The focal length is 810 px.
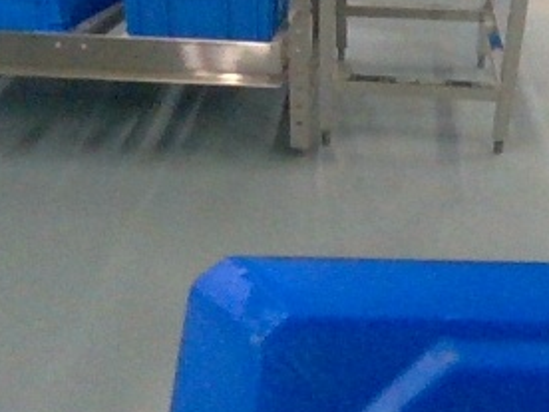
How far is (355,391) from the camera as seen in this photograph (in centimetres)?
7.5

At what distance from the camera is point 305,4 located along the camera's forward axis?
192.0cm

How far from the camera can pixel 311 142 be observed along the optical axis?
2.234 metres

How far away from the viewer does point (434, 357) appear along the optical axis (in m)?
0.059

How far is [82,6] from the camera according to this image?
6.731ft

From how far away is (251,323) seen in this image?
7.6 centimetres

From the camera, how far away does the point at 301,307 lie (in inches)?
2.97

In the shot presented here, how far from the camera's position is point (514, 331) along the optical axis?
68 mm

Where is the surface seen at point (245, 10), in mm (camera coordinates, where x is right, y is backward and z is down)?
(-63, -1846, -446)

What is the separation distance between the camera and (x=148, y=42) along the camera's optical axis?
1.885 m
